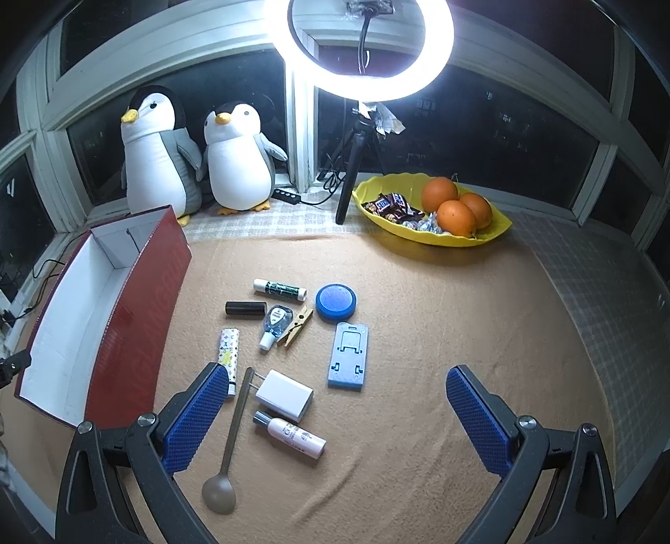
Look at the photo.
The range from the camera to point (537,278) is 0.376 m.
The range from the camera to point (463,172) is 0.531 m.
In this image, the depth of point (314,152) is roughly 0.466 m.
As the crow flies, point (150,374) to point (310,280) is 0.241 m.
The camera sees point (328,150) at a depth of 0.476 m.
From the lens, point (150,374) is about 0.223 m away.
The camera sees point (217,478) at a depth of 0.180 m.
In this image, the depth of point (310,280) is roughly 0.352 m.
